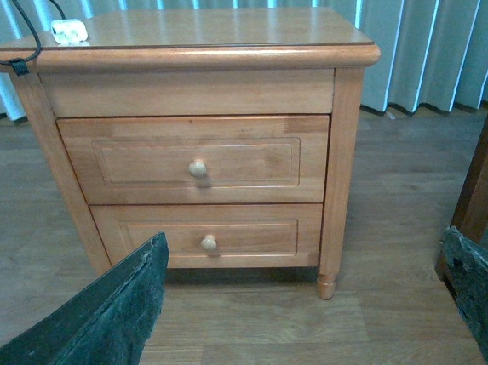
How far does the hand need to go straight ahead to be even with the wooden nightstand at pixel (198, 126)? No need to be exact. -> 0.36 metres
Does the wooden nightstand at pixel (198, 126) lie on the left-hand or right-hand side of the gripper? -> Left
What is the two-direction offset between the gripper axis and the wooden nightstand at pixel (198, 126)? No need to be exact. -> Left: 0.11 metres, down: 0.12 metres
